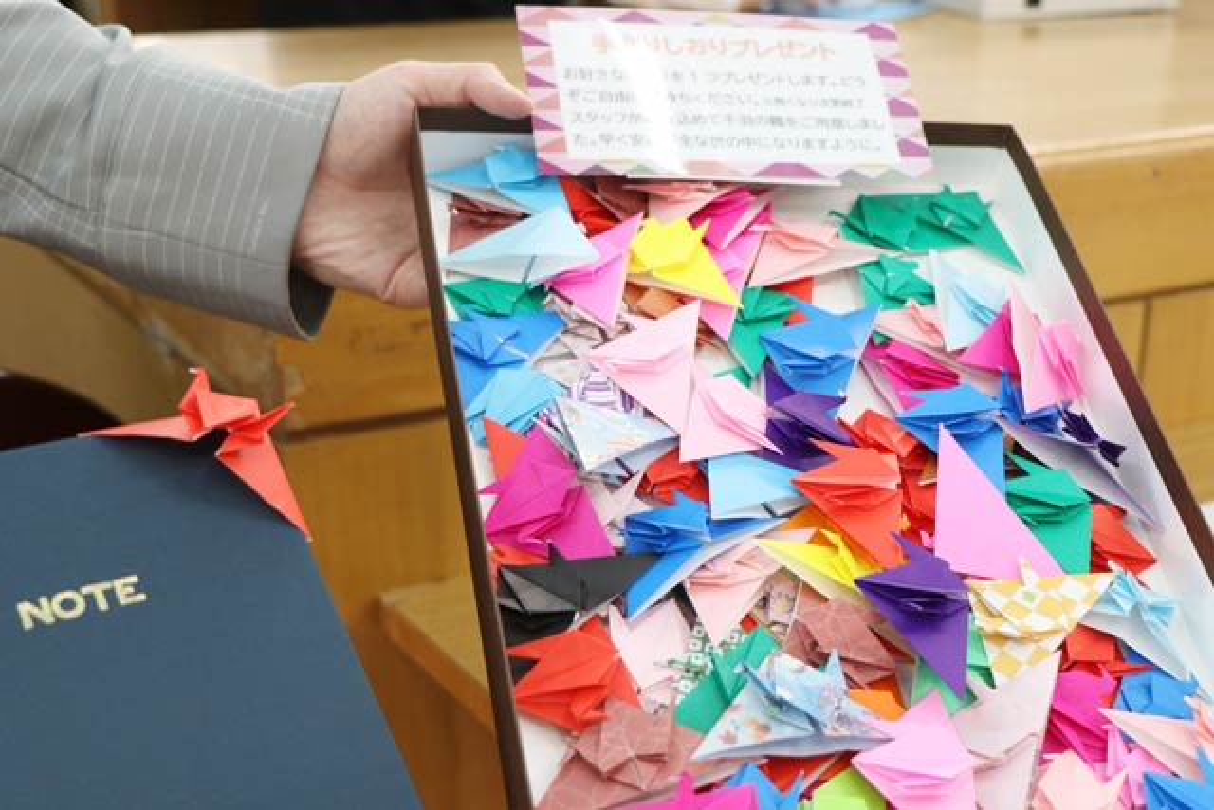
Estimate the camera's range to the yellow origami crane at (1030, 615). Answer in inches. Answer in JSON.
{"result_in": 33.2}

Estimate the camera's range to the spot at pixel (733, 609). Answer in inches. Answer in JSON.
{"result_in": 32.8}

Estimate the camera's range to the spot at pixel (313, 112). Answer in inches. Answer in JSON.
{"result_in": 39.1}

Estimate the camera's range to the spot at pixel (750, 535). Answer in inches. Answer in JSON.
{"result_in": 33.7}

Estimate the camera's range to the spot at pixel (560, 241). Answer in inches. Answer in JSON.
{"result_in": 35.8}

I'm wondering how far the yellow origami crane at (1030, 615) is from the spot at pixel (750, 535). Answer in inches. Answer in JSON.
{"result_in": 4.4}

